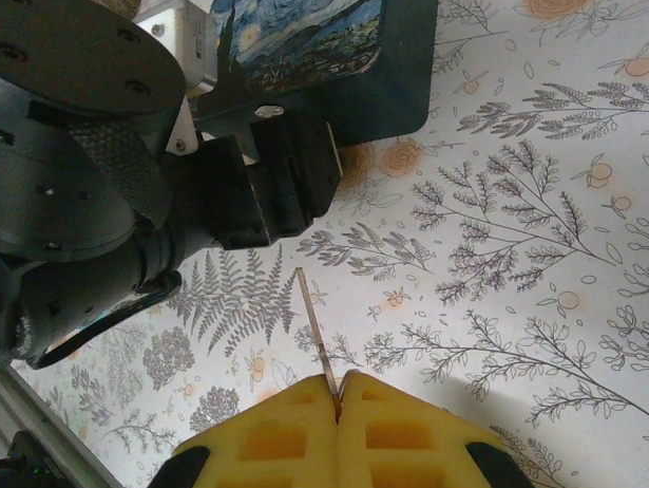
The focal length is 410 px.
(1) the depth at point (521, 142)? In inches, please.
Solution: 9.4
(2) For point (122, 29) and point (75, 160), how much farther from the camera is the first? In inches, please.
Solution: 0.8
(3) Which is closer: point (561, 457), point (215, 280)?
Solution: point (561, 457)
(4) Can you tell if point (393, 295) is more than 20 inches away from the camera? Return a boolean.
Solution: false
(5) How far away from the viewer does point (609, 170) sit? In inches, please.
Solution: 8.2
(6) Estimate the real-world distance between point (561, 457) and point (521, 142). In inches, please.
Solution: 6.6
